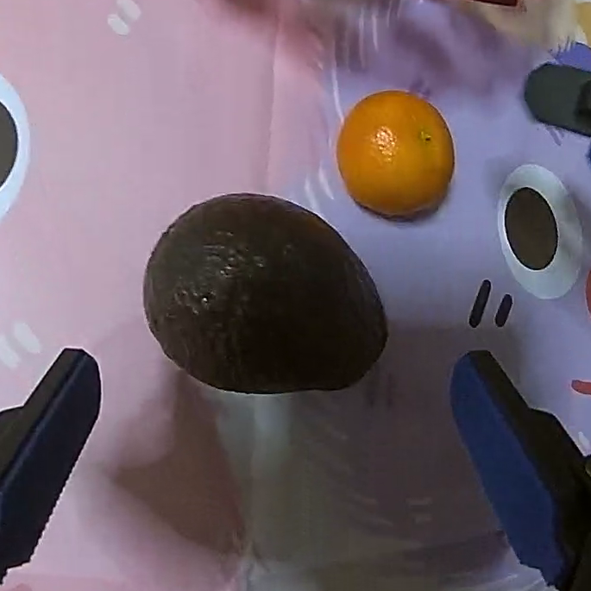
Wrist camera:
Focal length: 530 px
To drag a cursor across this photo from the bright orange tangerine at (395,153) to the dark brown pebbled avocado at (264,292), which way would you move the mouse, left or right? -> left
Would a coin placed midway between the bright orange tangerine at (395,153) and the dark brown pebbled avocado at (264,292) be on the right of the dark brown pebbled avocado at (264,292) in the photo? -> yes
